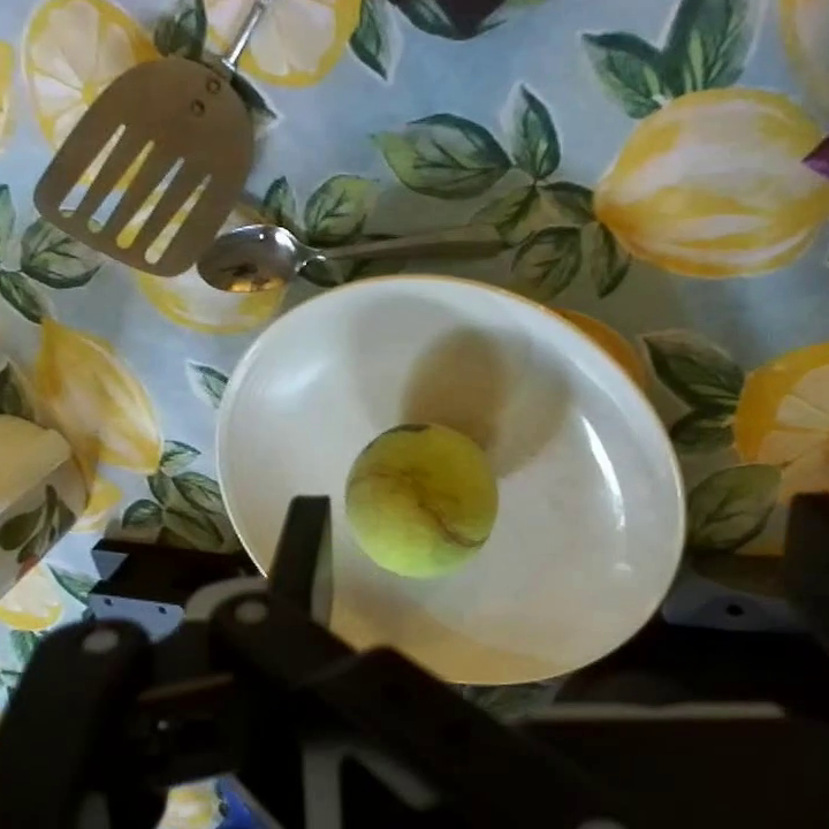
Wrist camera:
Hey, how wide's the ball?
0.06 metres

